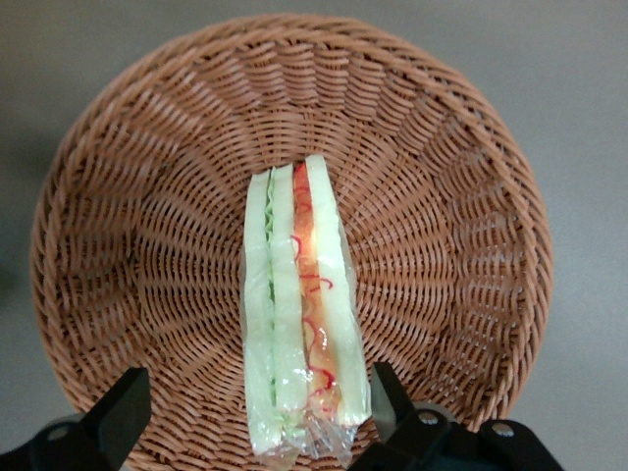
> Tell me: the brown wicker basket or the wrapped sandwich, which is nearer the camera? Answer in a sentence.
Looking at the brown wicker basket and the wrapped sandwich, the camera sits closer to the wrapped sandwich.
